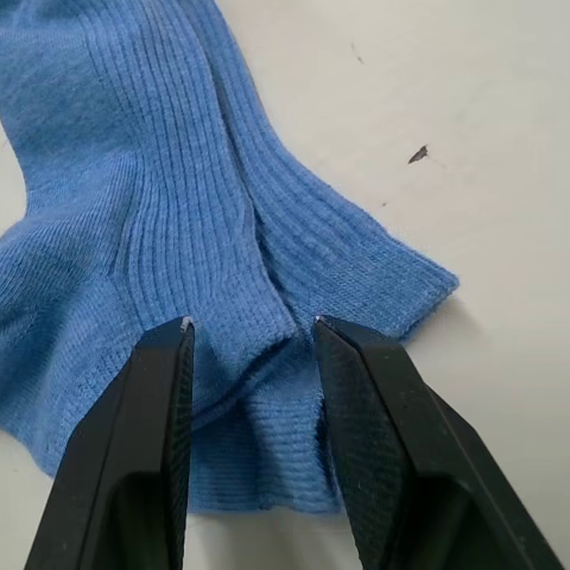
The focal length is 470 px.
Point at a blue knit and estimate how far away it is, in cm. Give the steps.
Position in the image: (171, 207)
Opposite edges: (19, 223), (444, 298)
Apparent size = sqrt((444 - 19)^2 + (298 - 223)^2) = 432 px
Actual size: about 10.8 cm
Distance from the camera = focal length * actual size / apparent size = 470 * 10.8 / 432 = 11.8 cm
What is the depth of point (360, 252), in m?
0.105
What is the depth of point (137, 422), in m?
0.064
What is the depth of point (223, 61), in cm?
14.6
